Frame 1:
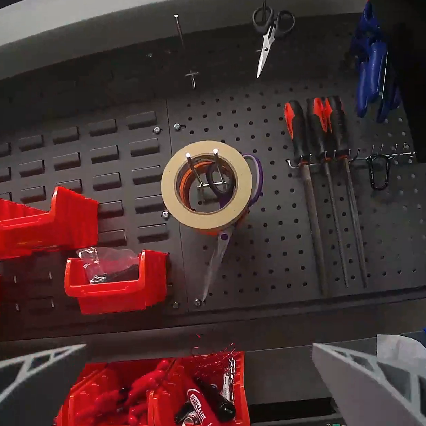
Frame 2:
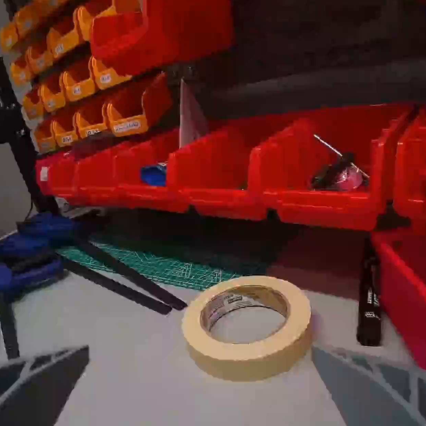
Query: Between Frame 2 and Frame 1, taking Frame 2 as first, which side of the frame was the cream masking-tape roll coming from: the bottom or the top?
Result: The bottom.
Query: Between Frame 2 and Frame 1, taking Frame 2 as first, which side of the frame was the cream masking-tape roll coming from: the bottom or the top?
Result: The bottom.
